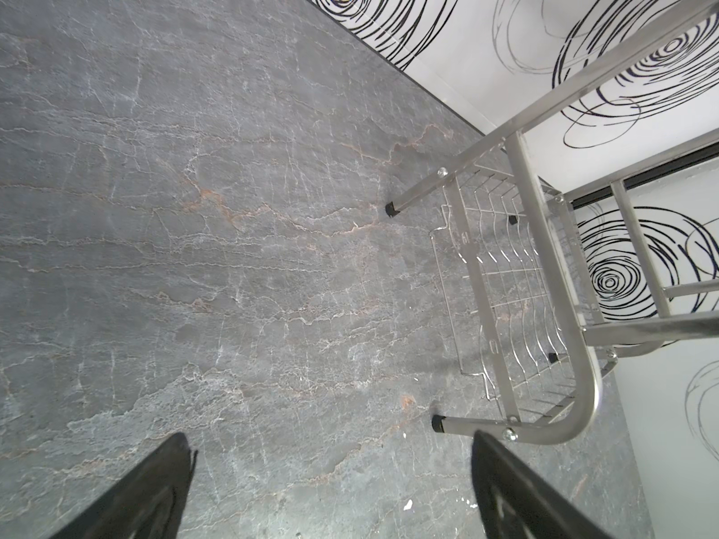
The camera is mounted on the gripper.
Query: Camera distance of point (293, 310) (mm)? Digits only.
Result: 253
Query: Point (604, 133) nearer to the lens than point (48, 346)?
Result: No.
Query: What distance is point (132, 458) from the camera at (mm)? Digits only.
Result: 164
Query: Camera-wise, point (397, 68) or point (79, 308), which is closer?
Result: point (79, 308)
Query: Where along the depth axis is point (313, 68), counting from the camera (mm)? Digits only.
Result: 348
